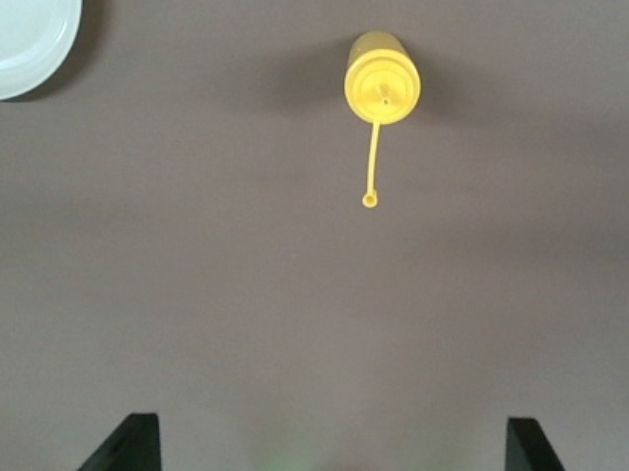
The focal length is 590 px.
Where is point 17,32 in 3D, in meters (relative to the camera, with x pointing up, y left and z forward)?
(0.168, 0.243, 0.507)

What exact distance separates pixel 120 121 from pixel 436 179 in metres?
0.287

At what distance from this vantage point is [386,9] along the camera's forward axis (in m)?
0.477

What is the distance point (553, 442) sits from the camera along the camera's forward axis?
2.151 ft

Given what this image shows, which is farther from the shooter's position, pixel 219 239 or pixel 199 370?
pixel 199 370

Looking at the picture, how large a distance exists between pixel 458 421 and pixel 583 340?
16.5 centimetres

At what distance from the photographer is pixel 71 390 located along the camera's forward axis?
0.671m

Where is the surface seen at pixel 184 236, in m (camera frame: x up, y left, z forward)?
(0.000, 0.123, 0.582)

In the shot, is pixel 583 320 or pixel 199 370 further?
pixel 199 370

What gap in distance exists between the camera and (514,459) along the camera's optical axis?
0.137m

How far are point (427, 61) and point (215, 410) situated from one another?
1.425 ft

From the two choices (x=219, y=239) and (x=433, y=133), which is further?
(x=219, y=239)

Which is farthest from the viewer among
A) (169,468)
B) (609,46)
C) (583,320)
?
(169,468)

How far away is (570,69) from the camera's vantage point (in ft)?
1.579

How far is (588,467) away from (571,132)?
408 mm

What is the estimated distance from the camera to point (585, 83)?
485 mm

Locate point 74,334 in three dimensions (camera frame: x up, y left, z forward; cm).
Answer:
(-10.1, 24.5, 63.9)

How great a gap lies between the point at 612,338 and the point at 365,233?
28.7 centimetres

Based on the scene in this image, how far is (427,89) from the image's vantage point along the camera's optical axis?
0.501 meters

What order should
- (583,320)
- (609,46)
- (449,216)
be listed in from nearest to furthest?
1. (609,46)
2. (449,216)
3. (583,320)

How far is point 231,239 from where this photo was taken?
57.9 cm

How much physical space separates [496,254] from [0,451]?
595mm

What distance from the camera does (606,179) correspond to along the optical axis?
1.706 feet
